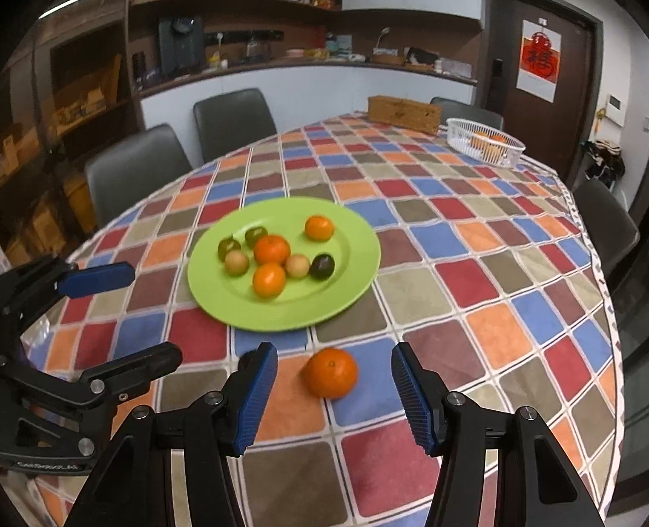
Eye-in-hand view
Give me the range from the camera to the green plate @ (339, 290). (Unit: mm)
That's 249 millimetres.

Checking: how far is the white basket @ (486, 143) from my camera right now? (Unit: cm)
It's 56.3 centimetres away.

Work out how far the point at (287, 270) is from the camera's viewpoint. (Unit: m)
0.266 metres, roughly.

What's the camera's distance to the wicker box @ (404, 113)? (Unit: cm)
The camera is 76.3 centimetres from the wicker box @ (404, 113).

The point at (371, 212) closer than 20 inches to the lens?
yep

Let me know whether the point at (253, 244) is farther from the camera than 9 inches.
yep

